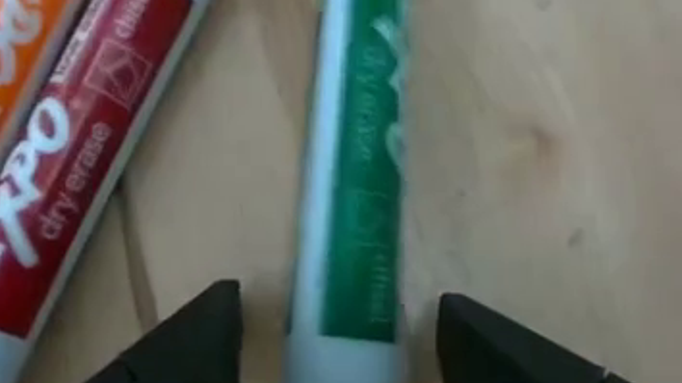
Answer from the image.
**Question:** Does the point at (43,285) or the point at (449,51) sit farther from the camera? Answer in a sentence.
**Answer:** Between the point at (43,285) and the point at (449,51), the one lying at greater depth is the point at (449,51).

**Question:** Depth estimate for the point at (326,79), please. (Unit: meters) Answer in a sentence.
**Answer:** The depth of the point at (326,79) is 0.106 m.

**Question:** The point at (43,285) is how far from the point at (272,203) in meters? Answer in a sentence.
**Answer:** Measured in 3D, the distance from the point at (272,203) to the point at (43,285) is 0.042 m.

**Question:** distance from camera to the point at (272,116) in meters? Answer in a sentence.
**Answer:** The range from the camera to the point at (272,116) is 0.118 m.

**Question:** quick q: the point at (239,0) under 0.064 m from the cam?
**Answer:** No.

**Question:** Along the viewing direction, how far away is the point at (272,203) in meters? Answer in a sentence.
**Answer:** The depth at the point at (272,203) is 0.114 m.

